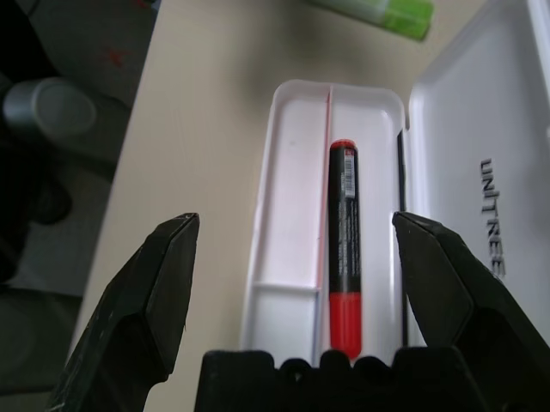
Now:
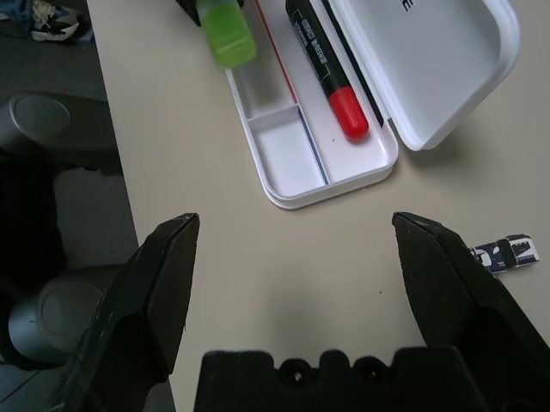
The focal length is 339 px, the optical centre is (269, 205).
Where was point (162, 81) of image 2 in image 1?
[184, 169]
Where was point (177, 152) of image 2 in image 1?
hidden
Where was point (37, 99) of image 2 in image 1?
[69, 92]
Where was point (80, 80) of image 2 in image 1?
[143, 49]
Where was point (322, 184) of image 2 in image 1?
hidden
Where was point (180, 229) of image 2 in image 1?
on the gripper
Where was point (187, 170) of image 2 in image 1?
hidden
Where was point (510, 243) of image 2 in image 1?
out of view
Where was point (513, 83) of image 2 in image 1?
out of view
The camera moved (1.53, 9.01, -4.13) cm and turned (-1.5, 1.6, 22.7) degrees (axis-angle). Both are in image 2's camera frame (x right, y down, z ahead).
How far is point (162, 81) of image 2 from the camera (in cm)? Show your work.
In image 1: (184, 169)
Lens distortion: small
With the camera's turn undone = (184, 169) rotated by (1.5, -1.6, -22.7) degrees = (165, 198)
Disparity in y = 198 - 81 = 117 px
Pixels from centre = 198 - 205 = -7 px
Depth = (focal length · move down - pixels from centre · move ahead) / disparity = (339 · 9.01 - (-7) · (-4.13)) / 117 = (3054.39 - 28.91) / 117 = 3025.48 / 117 = 25.9 cm
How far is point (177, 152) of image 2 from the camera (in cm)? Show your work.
In image 1: hidden, so can't triangulate
Estimated depth ≈ 23.5 cm
